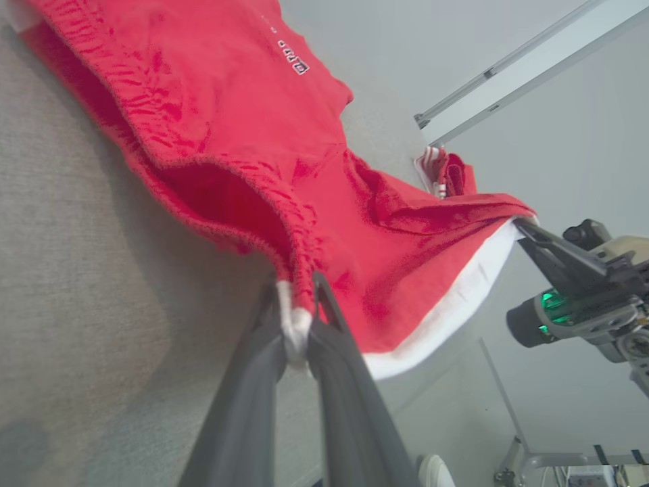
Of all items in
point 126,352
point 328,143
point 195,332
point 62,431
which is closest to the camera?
point 62,431

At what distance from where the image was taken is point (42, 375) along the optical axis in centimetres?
10.7

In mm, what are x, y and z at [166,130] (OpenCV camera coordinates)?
(-76, -55, 157)

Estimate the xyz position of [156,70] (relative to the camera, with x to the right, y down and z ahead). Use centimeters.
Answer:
(-8.8, -9.1, 17.0)

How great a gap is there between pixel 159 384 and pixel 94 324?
38 mm

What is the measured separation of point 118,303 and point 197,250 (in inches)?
1.88

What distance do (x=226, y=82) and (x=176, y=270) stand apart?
0.127 metres

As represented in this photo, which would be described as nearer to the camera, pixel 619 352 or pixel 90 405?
pixel 90 405

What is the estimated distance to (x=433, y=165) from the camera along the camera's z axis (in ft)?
1.552

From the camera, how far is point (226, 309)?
17.5 centimetres

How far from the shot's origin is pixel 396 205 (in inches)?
11.02

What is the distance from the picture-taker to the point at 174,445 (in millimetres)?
137

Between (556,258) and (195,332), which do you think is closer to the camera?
(195,332)

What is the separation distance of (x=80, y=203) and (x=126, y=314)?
5.1 centimetres

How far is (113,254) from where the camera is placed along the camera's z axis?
13.8cm

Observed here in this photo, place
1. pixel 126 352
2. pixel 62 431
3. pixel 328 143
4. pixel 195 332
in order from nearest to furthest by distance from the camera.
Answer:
1. pixel 62 431
2. pixel 126 352
3. pixel 195 332
4. pixel 328 143

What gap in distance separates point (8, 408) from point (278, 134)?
0.201 meters

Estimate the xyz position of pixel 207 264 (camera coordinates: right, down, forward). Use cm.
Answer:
(-6.3, 1.1, 17.3)

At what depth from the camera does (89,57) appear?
0.142 metres

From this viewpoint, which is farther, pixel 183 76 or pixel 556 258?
pixel 556 258

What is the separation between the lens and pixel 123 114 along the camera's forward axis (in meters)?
0.146

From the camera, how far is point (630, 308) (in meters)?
0.276

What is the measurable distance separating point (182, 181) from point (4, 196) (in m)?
0.066
